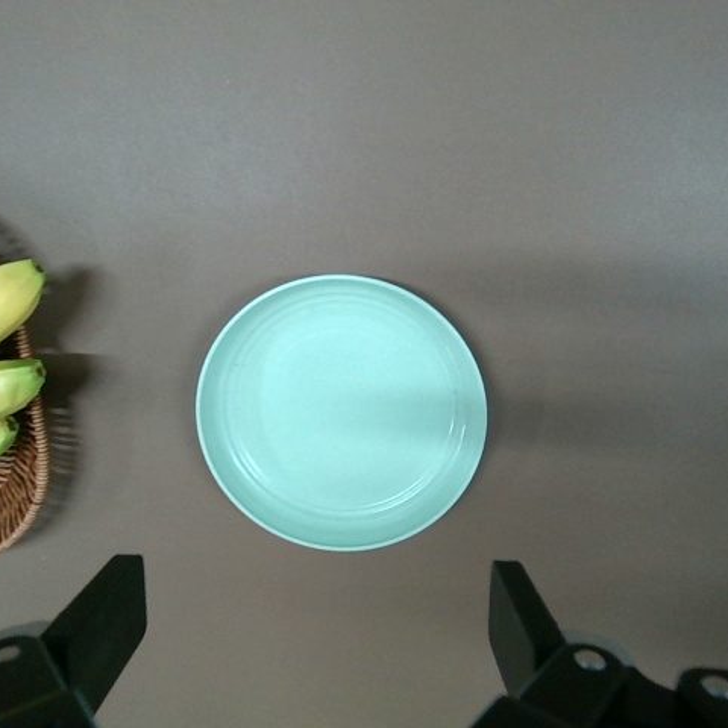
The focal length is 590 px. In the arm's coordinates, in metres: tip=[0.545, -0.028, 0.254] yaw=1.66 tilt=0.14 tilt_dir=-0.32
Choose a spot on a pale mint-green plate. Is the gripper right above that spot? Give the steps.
Pale mint-green plate: pixel (342, 398)
Spot straight below the gripper: (360, 380)
Gap right in the image ≈ -0.013 m
Gap up in the image ≈ -0.013 m
Image right, in the arm's axes = (cos(yaw), sin(yaw)) = (cos(1.66), sin(1.66)) = (-0.089, 0.996)
Image up, in the arm's axes = (-sin(yaw), cos(yaw)) = (-0.996, -0.089)
Move = gap right × image right + gap up × image up = -0.013 × (-0.089, 0.996) + (-0.013) × (-0.996, -0.089) = (0.014, -0.012) m
Target = tip + move = (0.545, -0.028) + (0.014, -0.012) = (0.559, -0.040) m
Distance to move = √(0.014² + (-0.012)²) = 0.018 m
Lined up (within 0.02 m)? 0.018 < 0.02, so yes
